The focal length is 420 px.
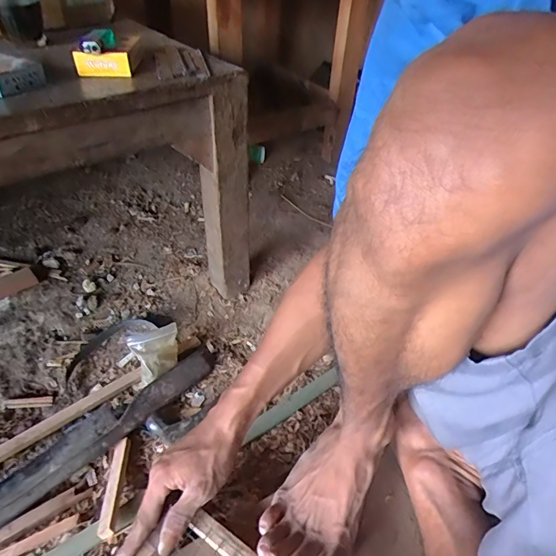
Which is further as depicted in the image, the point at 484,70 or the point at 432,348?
the point at 432,348

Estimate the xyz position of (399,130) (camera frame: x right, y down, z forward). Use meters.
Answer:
(0.049, -0.060, 0.171)

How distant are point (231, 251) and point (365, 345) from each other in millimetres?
430

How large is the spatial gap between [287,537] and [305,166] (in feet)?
2.783

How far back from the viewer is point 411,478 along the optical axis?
43.1 centimetres

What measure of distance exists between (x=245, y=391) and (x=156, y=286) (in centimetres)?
39.4

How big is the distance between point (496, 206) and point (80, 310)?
700 millimetres

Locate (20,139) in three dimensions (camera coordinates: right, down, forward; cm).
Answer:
(-24.6, -13.2, 40.3)

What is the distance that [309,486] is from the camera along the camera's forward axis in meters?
0.425

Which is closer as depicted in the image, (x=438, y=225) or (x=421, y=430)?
(x=438, y=225)

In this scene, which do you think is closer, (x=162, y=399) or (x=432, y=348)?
(x=432, y=348)

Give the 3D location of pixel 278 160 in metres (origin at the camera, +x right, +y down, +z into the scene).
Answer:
(0.002, -0.295, 1.064)

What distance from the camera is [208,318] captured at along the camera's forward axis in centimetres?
70.8

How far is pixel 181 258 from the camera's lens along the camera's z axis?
805 mm

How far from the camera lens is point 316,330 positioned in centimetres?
43.8

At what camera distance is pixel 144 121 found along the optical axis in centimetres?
46.7

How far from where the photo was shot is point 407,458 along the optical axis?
0.445 m

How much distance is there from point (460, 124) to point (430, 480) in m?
0.381

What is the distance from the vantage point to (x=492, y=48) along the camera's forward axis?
0.521 feet

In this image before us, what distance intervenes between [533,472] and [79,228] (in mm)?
859

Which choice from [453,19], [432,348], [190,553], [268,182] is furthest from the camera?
[268,182]

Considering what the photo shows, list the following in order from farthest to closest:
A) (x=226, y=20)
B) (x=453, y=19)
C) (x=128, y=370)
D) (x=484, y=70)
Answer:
1. (x=226, y=20)
2. (x=128, y=370)
3. (x=453, y=19)
4. (x=484, y=70)

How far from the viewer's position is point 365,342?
25.4 cm
